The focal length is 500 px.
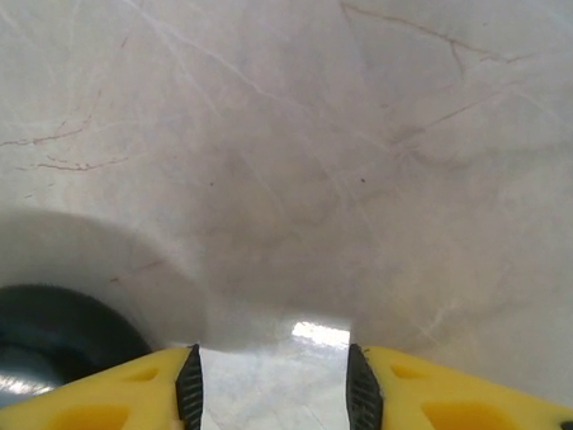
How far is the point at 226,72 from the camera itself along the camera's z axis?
82 mm

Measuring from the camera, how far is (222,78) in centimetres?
8.3

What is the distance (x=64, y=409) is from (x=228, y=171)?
0.045 meters

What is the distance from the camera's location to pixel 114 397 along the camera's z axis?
7.1cm

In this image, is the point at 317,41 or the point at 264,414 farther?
the point at 264,414

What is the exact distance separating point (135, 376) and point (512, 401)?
0.055 metres

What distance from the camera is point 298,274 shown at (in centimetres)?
9.4

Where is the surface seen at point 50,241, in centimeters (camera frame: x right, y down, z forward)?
(-4.8, 0.5, 10.0)

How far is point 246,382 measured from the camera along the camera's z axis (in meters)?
0.104

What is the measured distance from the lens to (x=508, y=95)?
7.7cm

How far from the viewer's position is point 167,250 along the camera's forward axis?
0.096m

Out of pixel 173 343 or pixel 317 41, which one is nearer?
pixel 317 41

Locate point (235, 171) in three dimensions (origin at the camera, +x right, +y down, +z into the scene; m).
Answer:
(-0.009, -0.008, 0.088)

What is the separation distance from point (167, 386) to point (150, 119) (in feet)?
0.147

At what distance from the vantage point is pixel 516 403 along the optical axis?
0.227 feet

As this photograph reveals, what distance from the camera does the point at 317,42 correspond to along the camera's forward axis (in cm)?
7.9

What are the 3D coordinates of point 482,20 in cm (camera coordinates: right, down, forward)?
(2.9, -2.9, 7.4)

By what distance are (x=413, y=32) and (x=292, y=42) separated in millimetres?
19

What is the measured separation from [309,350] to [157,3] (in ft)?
0.228
